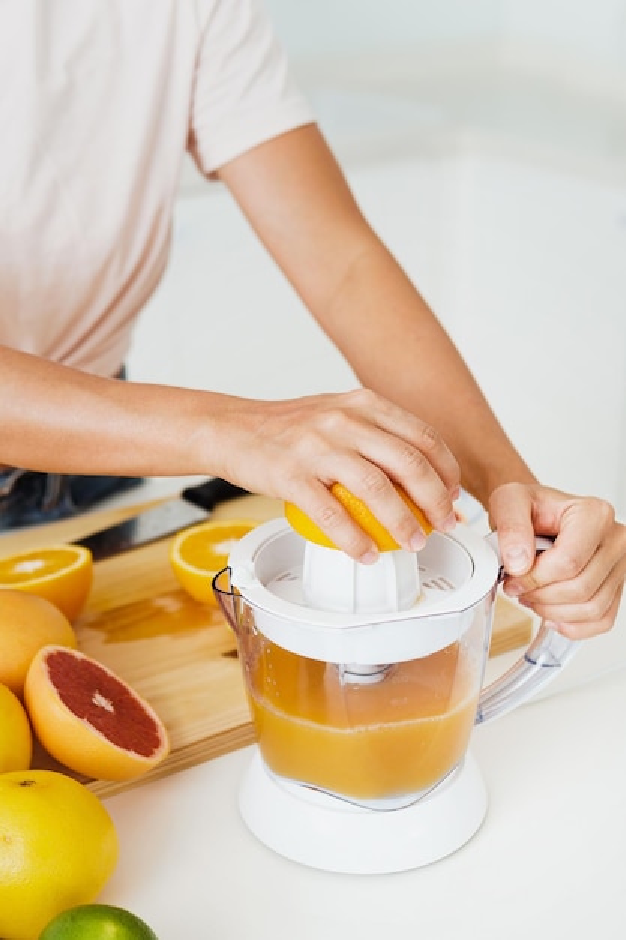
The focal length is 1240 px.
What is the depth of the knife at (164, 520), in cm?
133.2
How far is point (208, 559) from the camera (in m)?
1.201
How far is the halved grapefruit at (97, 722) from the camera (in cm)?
91.4
